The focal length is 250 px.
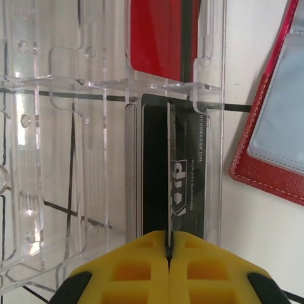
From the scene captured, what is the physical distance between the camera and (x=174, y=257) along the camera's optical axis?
0.233ft

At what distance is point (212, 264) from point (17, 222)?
0.25 meters

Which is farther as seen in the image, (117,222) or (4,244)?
(4,244)

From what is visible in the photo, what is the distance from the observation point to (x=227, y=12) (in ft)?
0.46

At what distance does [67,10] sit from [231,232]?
0.686 ft

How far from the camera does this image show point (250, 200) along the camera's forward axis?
141 millimetres

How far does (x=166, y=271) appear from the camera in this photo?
0.06 meters

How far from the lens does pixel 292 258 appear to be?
13.1 cm

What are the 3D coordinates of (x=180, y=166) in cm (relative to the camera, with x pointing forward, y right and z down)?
(12.4, 1.4, 0.7)

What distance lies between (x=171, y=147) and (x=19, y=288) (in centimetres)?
26.0

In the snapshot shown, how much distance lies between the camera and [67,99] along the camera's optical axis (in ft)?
0.70

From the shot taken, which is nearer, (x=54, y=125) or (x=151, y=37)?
(x=151, y=37)

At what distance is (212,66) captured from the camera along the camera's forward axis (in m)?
0.15

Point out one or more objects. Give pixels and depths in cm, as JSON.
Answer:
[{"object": "black card", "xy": [186, 190], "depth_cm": 12.8}]

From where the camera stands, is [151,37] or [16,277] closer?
[151,37]

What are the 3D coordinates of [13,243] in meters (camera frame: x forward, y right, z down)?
(0.271, -0.146, 0.097)

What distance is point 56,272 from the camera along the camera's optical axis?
237 millimetres

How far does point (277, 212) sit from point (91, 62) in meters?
0.17
